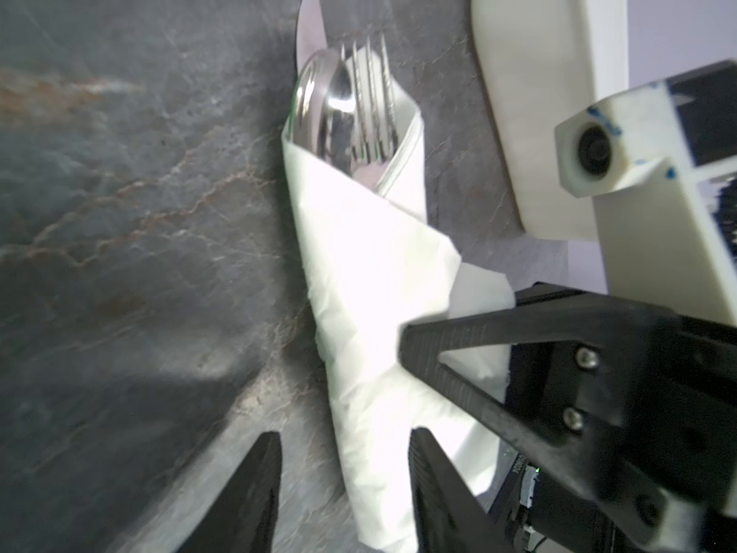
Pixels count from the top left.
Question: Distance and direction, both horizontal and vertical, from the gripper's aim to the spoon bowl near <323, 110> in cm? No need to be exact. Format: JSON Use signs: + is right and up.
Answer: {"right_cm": 0, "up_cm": 9}

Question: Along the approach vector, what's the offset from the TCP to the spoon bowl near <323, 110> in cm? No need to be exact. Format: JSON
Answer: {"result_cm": 6}

